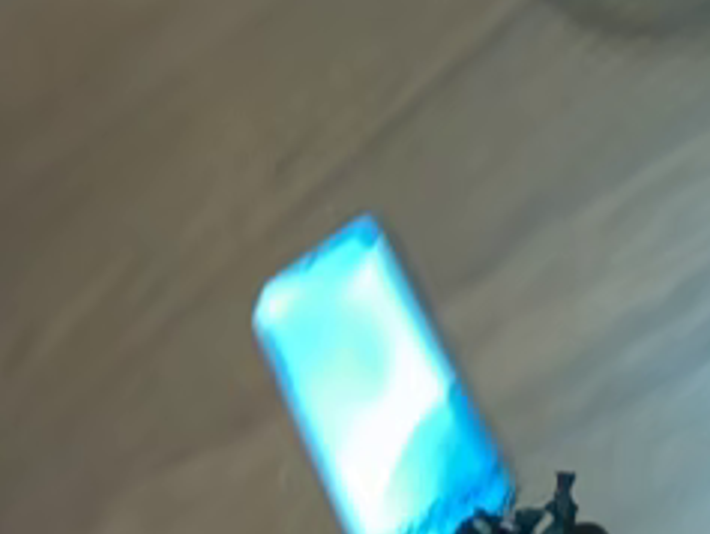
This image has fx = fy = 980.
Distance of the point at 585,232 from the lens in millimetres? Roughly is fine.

437 millimeters

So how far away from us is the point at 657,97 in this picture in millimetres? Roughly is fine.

434 millimeters

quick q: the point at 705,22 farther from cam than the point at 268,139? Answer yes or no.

no

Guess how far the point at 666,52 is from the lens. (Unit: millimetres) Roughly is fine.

437 millimeters

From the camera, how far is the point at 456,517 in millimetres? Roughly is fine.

429 millimeters

